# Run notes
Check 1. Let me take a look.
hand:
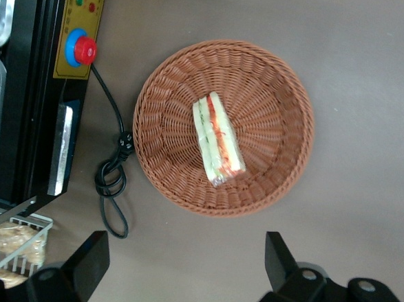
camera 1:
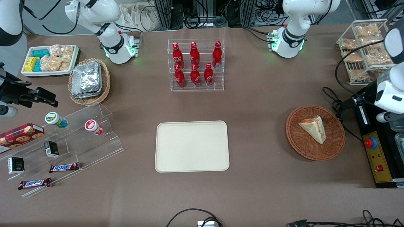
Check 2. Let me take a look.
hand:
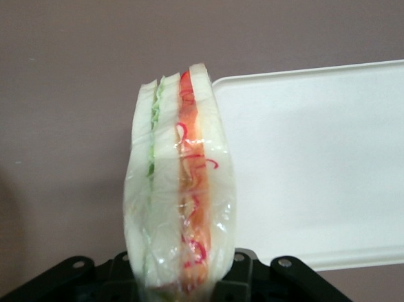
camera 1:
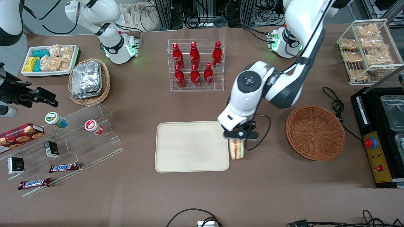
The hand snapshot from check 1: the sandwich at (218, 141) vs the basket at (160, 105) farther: the basket
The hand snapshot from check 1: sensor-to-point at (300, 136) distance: 42.6 centimeters
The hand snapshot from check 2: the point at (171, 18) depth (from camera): 35.1 centimeters
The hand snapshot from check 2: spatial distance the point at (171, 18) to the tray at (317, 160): 26.9 centimeters
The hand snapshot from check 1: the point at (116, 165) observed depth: 51.1 centimeters
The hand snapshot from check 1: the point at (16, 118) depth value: 37.7 centimeters
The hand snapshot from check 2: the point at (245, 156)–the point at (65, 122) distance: 24.6 centimeters
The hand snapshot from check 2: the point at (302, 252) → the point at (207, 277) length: 29.4 centimeters
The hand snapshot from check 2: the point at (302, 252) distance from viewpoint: 35.4 centimeters
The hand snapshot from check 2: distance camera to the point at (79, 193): 36.5 centimeters
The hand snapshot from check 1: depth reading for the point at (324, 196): 49.5 centimeters
